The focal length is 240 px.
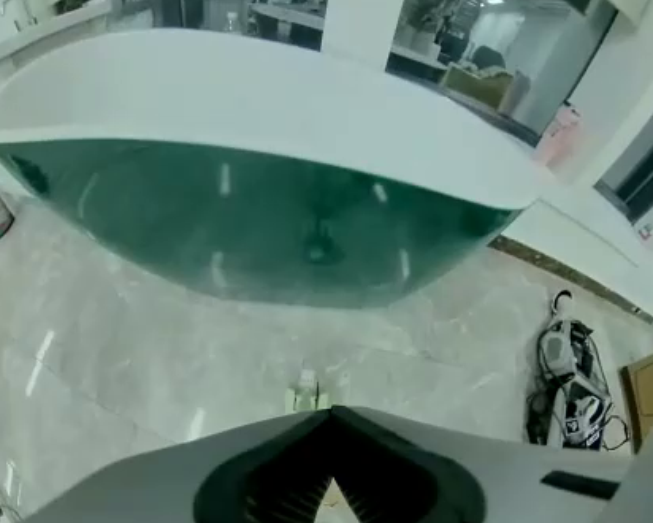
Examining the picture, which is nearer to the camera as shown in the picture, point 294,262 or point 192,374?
point 294,262

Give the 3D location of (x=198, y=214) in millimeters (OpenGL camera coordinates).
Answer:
(-183, 70, -324)

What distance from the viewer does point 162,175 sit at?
26.2cm

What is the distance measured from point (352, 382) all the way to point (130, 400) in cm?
66.5

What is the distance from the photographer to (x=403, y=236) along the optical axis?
357mm

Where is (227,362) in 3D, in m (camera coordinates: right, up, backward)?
(-0.290, -0.287, -0.630)

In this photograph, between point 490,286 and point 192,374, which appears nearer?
point 192,374

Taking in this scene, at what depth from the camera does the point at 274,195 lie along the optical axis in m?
0.295

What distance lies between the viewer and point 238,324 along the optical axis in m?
0.696

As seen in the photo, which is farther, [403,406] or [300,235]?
[403,406]

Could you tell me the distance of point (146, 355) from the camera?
60.1cm

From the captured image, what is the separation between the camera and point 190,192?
0.288 meters

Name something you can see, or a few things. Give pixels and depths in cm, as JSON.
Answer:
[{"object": "tub", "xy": [257, 181], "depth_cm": 27.7}]

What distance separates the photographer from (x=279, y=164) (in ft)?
0.841

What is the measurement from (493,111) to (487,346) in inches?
40.30

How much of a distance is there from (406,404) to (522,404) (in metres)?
0.482

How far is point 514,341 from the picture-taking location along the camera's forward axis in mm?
757

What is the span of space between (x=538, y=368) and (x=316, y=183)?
1.077 m
